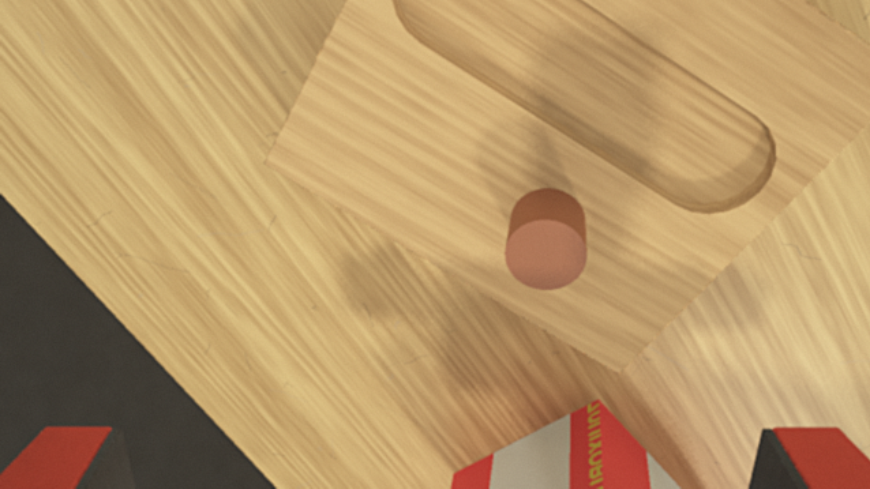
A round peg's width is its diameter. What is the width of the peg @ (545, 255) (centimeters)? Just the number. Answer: 2.4
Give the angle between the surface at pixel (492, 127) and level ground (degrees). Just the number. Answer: 0
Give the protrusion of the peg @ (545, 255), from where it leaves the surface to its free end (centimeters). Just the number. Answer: 2.1
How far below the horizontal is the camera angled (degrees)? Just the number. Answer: 59
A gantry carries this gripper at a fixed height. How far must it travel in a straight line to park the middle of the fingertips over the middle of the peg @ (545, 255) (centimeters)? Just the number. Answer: 3.3
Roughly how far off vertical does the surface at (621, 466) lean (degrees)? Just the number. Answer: 0
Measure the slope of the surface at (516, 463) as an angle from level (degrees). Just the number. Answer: 90
